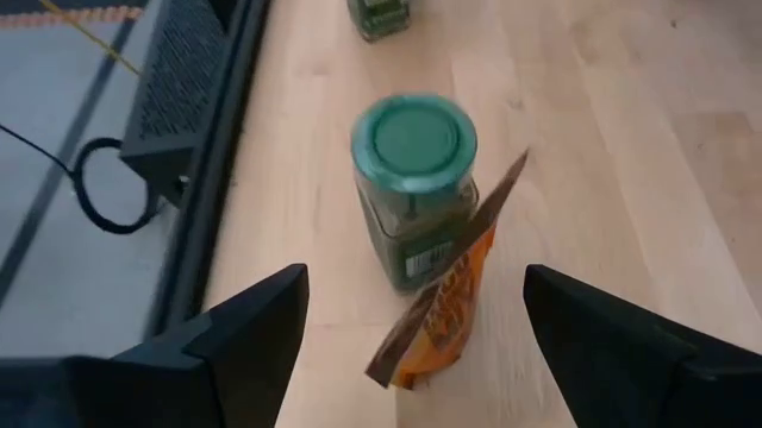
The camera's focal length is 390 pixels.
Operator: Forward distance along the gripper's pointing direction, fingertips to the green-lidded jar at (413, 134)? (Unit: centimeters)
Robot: 3.7
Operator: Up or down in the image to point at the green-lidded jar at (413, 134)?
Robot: up
